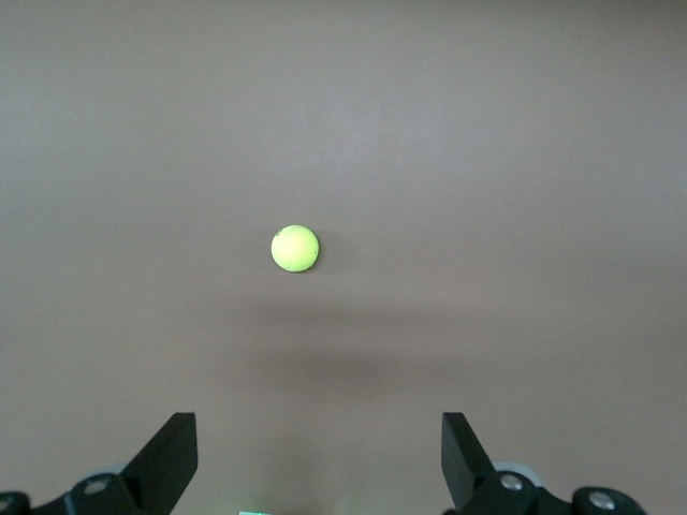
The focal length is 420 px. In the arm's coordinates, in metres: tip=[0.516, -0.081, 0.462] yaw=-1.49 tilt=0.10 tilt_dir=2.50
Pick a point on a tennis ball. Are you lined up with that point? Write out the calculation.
Tennis ball: pixel (294, 244)
Where the gripper would land: (360, 253)
Offset right in the image ≈ -0.087 m
Offset up in the image ≈ 0.022 m
Image right, in the arm's axes = (cos(yaw), sin(yaw)) = (cos(-1.49), sin(-1.49)) = (0.081, -0.997)
Image up, in the arm's axes = (-sin(yaw), cos(yaw)) = (0.997, 0.081)
Move = offset right × image right + offset up × image up = -0.087 × (0.081, -0.997) + 0.022 × (0.997, 0.081) = (0.015, 0.089) m
New position = tip + move = (0.516, -0.081) + (0.015, 0.089) = (0.531, 0.008) m
Length of the move = √(0.015² + 0.089²) = 0.090 m
Lined up (within 0.02 m)? 0.090 ≥ 0.02, so no
